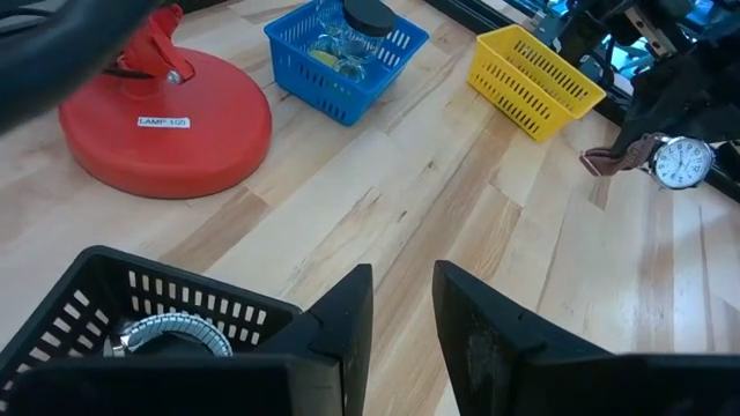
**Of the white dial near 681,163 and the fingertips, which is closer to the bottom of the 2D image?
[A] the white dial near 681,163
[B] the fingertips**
[B]

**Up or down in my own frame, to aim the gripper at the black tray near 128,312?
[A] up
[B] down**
[B]

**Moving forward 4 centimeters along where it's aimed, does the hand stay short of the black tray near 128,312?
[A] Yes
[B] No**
[A]

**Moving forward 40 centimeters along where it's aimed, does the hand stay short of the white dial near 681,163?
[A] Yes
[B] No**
[B]

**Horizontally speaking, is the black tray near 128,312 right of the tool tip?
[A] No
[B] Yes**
[A]

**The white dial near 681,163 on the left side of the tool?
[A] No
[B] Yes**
[A]

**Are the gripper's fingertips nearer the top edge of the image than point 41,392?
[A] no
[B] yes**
[B]

